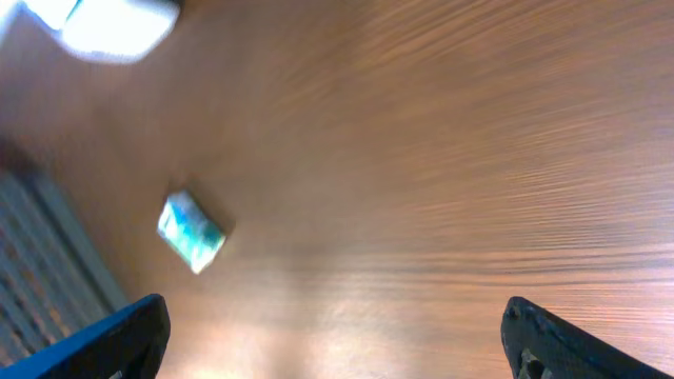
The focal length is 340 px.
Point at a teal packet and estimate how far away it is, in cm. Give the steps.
Location: (193, 235)
Endpoints: (165, 204), (213, 258)
Size in pixels = √((213 - 165)² + (258 - 204)²) = 72 px
Physical size ≈ 7.9 cm
Depth = focal length × physical size / size in pixels = 340 × 7.9 / 72 = 37.3 cm
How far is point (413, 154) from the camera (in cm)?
24.4
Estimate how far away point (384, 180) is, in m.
0.26
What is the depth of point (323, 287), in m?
0.34
